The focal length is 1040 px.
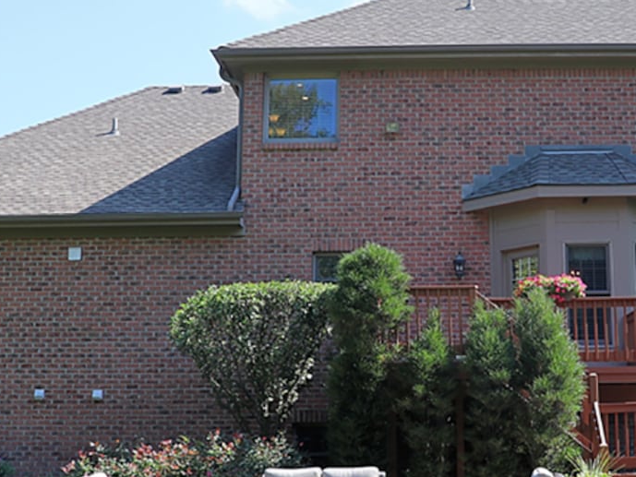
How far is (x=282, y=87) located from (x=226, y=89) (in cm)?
473

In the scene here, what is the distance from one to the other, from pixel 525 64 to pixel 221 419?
7.04m

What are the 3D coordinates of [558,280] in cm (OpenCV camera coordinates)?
(303, 53, 1293)

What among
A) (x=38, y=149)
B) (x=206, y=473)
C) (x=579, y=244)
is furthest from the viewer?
(x=38, y=149)

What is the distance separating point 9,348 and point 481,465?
25.2 ft

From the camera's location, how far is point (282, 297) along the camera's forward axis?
1314 centimetres

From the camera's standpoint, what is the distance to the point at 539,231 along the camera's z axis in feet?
48.1

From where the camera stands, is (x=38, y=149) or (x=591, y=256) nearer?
(x=591, y=256)

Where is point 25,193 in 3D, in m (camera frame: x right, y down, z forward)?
(-4.44, -0.71, 16.89)

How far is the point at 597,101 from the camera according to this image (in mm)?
15768

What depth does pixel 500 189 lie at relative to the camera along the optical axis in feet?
48.8

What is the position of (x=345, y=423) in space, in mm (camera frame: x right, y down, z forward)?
(334, 2141, 12202)

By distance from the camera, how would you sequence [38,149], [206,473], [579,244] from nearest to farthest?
[206,473] < [579,244] < [38,149]

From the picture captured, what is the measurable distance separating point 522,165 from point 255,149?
4.07m

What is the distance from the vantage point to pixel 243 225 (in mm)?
15845

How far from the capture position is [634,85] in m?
15.8

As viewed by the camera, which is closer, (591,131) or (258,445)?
(258,445)

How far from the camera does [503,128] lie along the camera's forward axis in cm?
1579

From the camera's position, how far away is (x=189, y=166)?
1742cm

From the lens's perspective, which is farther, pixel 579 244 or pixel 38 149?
pixel 38 149

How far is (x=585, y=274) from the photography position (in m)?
14.6

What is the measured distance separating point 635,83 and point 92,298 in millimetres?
8870

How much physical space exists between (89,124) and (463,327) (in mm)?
9250
